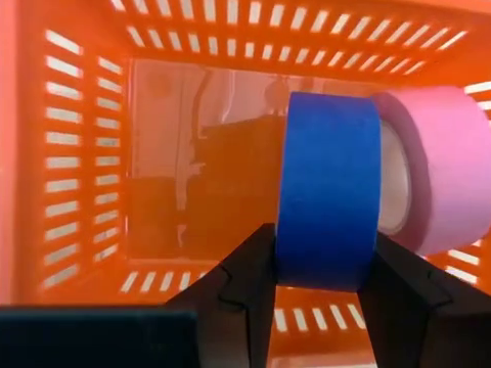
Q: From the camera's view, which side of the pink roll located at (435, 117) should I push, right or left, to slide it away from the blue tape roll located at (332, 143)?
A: left
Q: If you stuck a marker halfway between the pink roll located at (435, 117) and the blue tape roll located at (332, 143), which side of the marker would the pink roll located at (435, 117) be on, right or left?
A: right
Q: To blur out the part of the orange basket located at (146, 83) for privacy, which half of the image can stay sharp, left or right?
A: right
